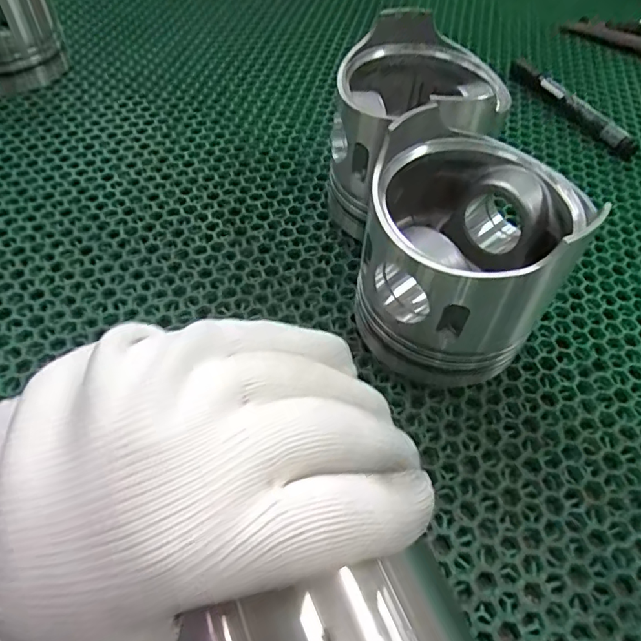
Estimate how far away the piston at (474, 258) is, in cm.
27.8
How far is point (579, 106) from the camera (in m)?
0.45
